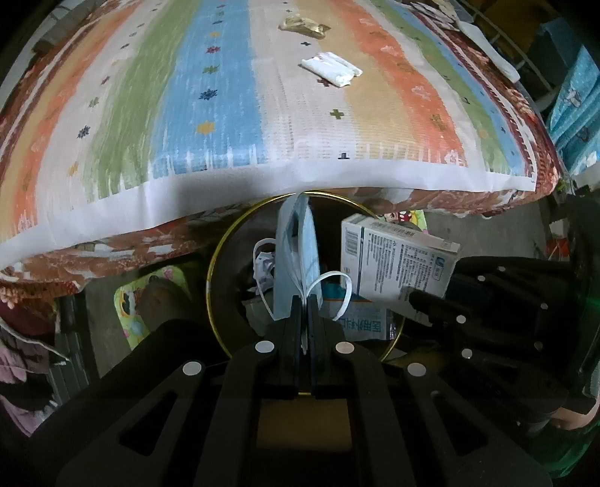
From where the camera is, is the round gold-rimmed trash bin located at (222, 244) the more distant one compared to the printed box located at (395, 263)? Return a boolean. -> true
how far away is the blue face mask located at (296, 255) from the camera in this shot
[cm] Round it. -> approx. 14 cm
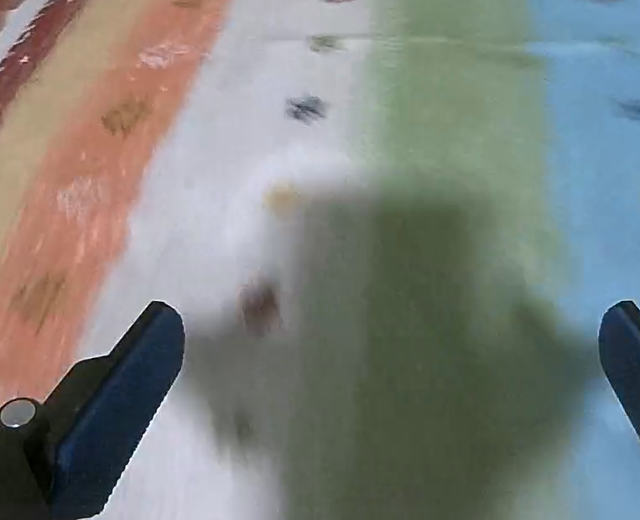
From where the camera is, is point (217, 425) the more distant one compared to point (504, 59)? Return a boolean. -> false
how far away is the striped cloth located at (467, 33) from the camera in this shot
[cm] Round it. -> approx. 29 cm
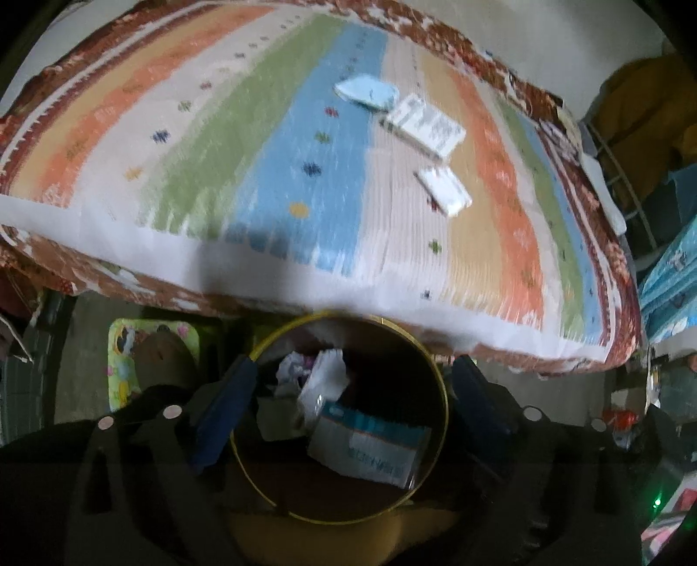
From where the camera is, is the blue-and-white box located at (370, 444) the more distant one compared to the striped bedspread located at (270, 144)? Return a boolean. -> true
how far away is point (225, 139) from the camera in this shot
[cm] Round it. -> approx. 23 cm
